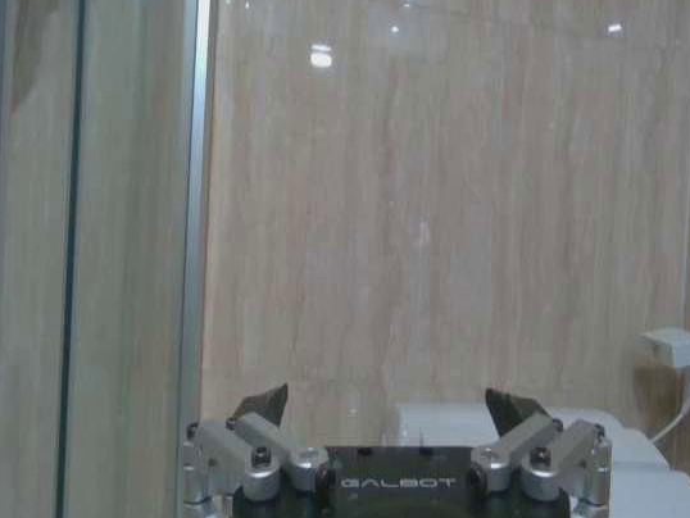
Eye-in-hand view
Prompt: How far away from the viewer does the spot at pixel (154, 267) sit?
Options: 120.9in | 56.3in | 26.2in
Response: 26.2in

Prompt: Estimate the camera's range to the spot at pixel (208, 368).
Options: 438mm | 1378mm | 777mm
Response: 777mm

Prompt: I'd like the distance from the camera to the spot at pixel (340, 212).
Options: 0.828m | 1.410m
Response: 0.828m

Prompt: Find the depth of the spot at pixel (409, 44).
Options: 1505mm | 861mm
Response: 861mm

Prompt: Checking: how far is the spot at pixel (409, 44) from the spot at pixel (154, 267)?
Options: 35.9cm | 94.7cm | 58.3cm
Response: 58.3cm

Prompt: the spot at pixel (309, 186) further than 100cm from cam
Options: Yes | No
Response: No

